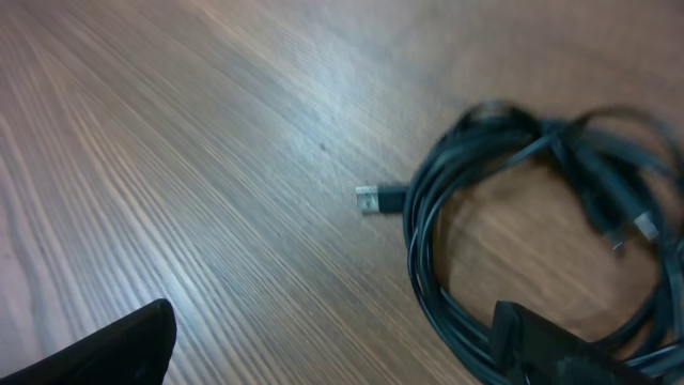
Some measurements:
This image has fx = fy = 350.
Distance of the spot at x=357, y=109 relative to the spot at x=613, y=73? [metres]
0.138 m
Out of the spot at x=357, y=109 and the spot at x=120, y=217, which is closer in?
the spot at x=357, y=109
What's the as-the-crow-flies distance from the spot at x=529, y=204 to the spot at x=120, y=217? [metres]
0.271 m
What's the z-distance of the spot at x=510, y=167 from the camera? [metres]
0.182 m
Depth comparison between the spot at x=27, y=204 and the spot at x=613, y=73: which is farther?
the spot at x=27, y=204
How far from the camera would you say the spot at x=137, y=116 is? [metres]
0.276 m
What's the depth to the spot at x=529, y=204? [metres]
0.176 m
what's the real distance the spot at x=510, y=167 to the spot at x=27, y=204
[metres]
0.370 m
